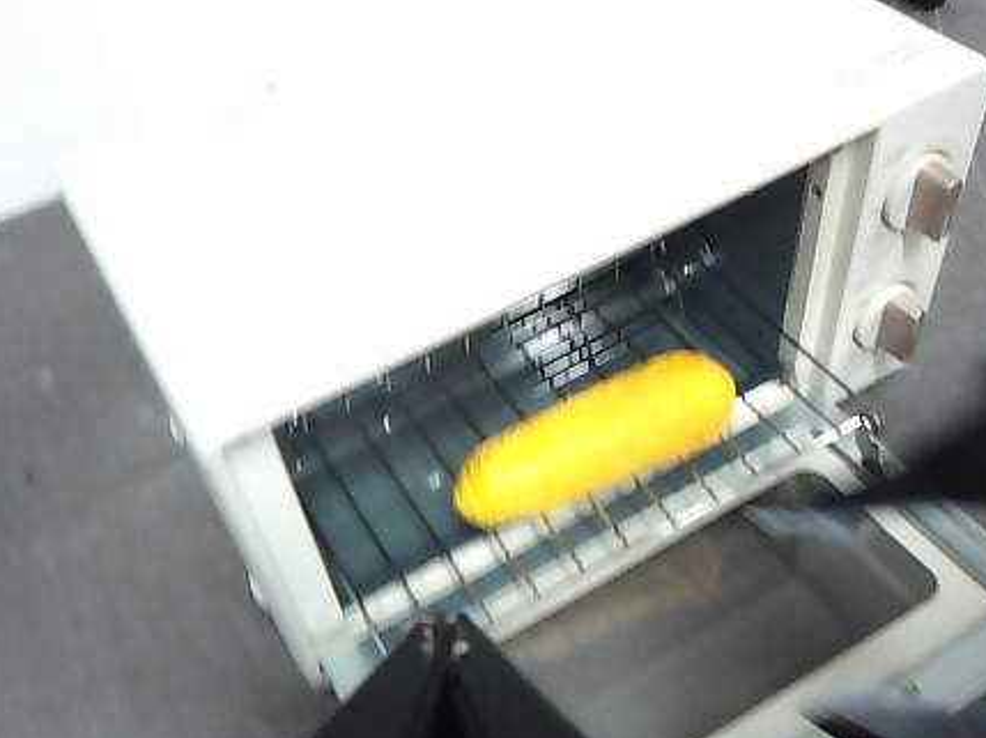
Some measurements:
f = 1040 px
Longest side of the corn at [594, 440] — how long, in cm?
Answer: ~14 centimeters
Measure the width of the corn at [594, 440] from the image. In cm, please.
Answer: ~4 centimeters
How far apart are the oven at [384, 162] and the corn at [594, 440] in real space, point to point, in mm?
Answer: ~147 millimeters
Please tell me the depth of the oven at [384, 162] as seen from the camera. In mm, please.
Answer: ~436 millimeters
